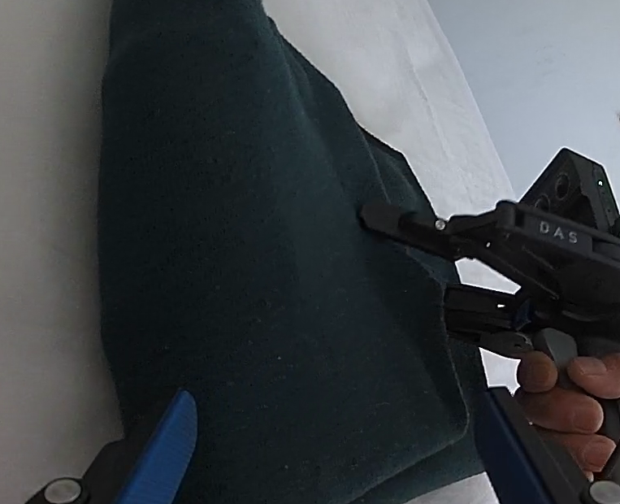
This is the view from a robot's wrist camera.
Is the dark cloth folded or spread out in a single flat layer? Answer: The dark cloth is folded, with layers visible along its edge.
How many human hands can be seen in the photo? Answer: One hand
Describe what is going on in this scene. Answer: A dark green piece of fabric lies on a white, sheet-like surface. On the right, a hand holds a black gripper device marked "DAS" against the edge of the fabric, while the blue and black fingers of another gripper show at the bottom of the view.
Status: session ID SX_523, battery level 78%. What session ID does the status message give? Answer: The session ID is SX_523.
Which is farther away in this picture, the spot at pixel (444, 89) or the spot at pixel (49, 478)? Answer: That would be the spot at pixel (444, 89).
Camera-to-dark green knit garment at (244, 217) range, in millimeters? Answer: Roughly 156 mm from the viewpoint.
